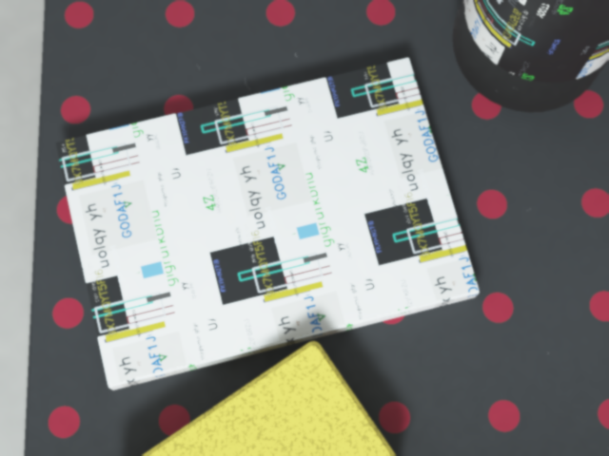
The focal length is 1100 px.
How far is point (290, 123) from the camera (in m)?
0.52
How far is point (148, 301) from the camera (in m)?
0.50
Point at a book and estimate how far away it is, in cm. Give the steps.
Location: (263, 222)
Endpoints: (83, 266), (443, 176)
Span in pixels = √((443 − 83)² + (266 − 176)²) = 371 px
Real span ≈ 17.2 cm
Depth = focal length × real span ÷ span in pixels = 1100 × 17.2 ÷ 371 = 51.0 cm
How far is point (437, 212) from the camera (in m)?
0.51
